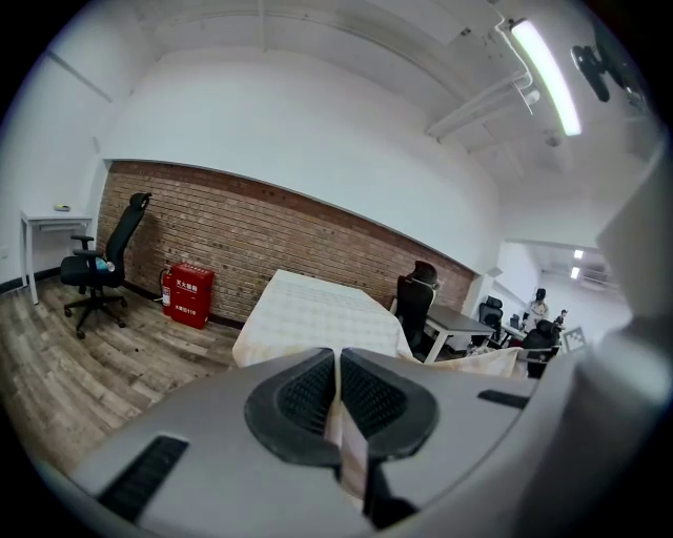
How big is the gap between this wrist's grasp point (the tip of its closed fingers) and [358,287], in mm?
1639

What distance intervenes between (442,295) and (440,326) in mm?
1143

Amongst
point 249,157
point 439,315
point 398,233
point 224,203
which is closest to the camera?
point 249,157

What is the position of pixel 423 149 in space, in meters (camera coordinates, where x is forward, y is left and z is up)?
(1.402, -0.977, 1.359)

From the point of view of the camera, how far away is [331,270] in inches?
63.77

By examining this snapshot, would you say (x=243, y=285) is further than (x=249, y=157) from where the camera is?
Yes

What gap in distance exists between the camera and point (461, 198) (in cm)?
164.0

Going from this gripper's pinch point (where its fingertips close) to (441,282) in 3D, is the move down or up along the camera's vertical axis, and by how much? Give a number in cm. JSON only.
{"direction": "down", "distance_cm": 12.2}

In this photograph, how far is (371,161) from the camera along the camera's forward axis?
1.331 metres

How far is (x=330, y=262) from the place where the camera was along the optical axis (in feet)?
5.246

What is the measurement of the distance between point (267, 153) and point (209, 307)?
5.301 feet

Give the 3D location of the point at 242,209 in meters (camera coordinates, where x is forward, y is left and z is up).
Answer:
(1.307, 0.883, 0.567)

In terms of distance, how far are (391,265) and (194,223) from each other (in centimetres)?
214.5

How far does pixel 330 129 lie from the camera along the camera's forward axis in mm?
1180

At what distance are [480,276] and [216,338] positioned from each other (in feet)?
11.924

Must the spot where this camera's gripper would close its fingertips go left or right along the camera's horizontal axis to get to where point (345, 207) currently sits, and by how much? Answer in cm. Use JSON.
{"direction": "right", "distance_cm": 7.3}

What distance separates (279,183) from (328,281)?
104.3cm

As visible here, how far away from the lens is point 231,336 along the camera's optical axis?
1.361m

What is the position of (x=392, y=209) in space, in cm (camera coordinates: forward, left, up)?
(148.6, -56.5, 60.8)

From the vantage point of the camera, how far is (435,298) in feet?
6.789

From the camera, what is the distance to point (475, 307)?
2.081 m

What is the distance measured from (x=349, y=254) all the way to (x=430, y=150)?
61.77 inches

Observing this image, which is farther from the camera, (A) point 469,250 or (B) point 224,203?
(A) point 469,250

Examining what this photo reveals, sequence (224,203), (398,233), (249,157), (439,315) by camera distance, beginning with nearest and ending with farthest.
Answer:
(249,157)
(224,203)
(439,315)
(398,233)

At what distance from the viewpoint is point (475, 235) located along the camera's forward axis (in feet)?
5.977

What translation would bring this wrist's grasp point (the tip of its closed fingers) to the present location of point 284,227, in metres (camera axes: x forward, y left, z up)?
(1.321, 0.501, 0.456)

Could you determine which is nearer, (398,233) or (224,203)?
(224,203)
